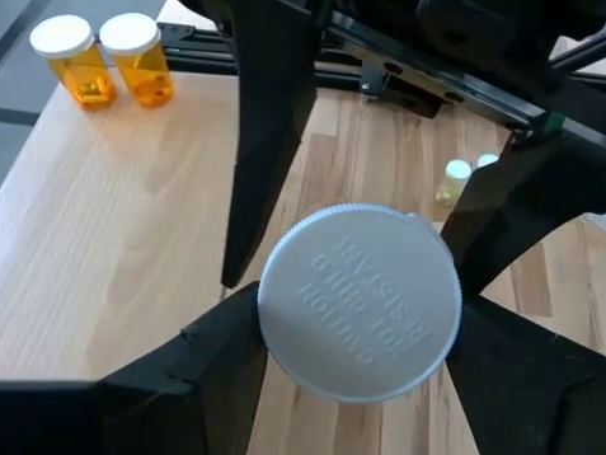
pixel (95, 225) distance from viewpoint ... 32.3 centimetres
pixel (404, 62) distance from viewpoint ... 11.7 centimetres
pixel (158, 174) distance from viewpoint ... 34.5 centimetres
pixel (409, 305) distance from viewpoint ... 8.8 centimetres
